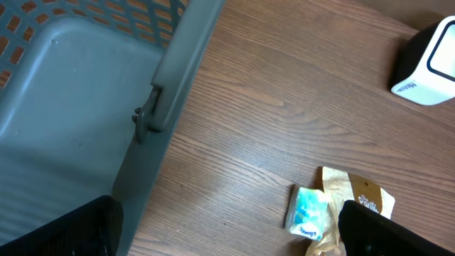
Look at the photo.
Report the depth value at the teal packet.
[a] 17.7 cm
[b] 8.9 cm
[c] 35.2 cm
[d] 70.0 cm
c

Estimate the teal packet's real width, not how big it looks in the image.
[a] 8.7 cm
[b] 5.7 cm
b

